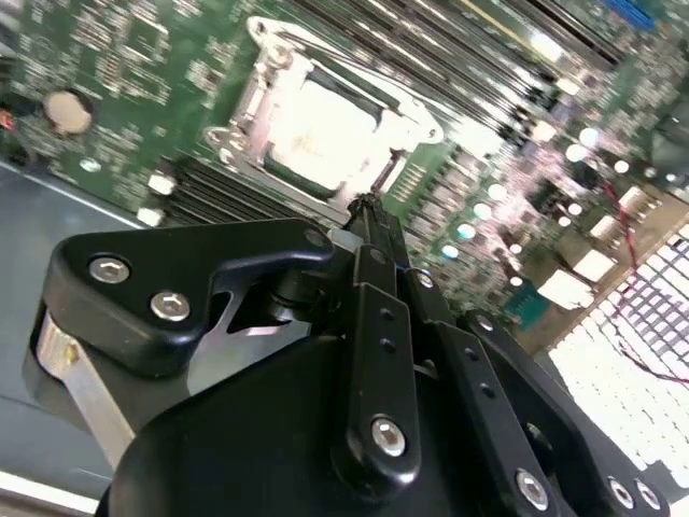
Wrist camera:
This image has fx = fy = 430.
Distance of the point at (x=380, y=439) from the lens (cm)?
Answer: 6.4 centimeters
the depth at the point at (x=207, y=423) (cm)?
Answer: 6.2 centimeters
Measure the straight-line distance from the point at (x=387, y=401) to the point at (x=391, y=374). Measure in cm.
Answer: 0.7 centimeters
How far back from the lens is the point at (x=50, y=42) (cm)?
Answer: 19.6 centimeters
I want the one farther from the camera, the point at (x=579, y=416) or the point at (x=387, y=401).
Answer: the point at (x=579, y=416)
